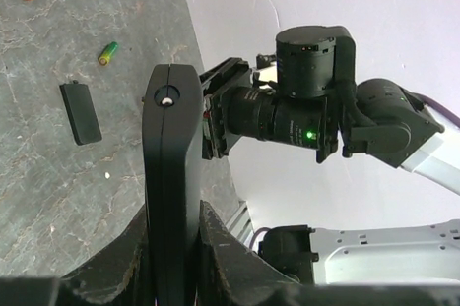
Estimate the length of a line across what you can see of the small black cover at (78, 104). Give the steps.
Physical size ≈ 5.8 cm
Edges: (72, 82), (89, 142)
Size in the image = √((89 − 72)² + (142 − 82)²) = 62 px
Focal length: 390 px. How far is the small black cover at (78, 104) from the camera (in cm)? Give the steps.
Distance = focal length × physical size ÷ size in the image = 390 × 5.8 ÷ 62 = 36.5 cm
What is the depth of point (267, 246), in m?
0.533
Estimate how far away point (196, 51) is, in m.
0.786
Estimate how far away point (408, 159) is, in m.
0.382
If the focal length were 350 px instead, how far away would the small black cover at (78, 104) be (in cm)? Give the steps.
Distance = focal length × physical size ÷ size in the image = 350 × 5.8 ÷ 62 = 32.7 cm
